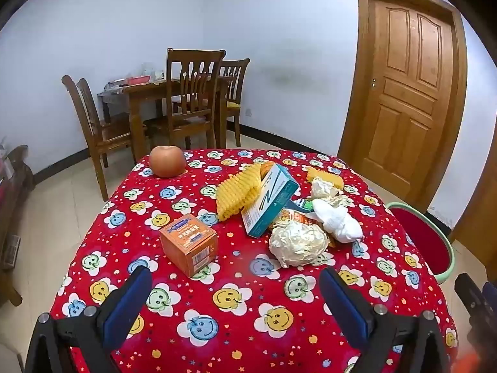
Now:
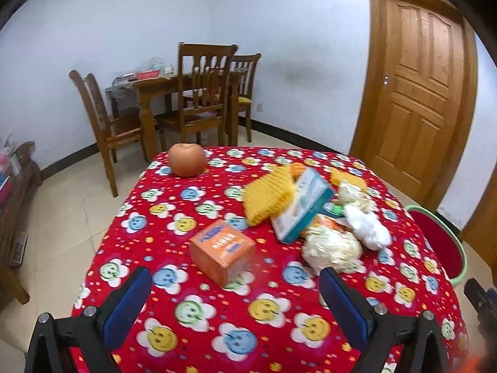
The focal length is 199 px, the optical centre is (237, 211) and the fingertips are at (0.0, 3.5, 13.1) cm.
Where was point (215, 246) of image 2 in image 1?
[181, 236]
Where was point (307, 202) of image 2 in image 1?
[272, 196]
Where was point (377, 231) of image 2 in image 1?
[346, 224]
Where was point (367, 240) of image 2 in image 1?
[337, 234]
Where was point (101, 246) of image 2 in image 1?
[84, 240]
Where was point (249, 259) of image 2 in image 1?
[217, 251]
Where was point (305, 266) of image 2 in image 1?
[272, 259]
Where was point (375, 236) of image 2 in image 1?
[344, 229]
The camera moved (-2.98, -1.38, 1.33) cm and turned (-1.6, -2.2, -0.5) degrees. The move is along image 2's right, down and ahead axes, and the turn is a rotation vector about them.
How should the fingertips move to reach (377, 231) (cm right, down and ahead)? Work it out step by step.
Same point in image 1: (346, 224)
Lens distortion: too large to triangulate
Estimated depth ≈ 19.9 cm
Right of the camera ≈ 17.3 cm
Down from the camera ≈ 2.5 cm
From the fingertips = (right, down, depth) − fingertips = (17.3, 2.5, 19.9) − (0.0, 3.5, 13.1) = (17.3, -1.0, 6.8) cm
Between the fingers? no
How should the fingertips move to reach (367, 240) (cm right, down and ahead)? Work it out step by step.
Same point in image 1: (337, 234)
Lens distortion: too large to triangulate
Estimated depth ≈ 20.6 cm
Right of the camera ≈ 16.3 cm
Down from the camera ≈ 3.7 cm
From the fingertips = (right, down, depth) − fingertips = (16.3, 3.7, 20.6) − (0.0, 3.5, 13.1) = (16.3, 0.2, 7.5) cm
Between the fingers? no
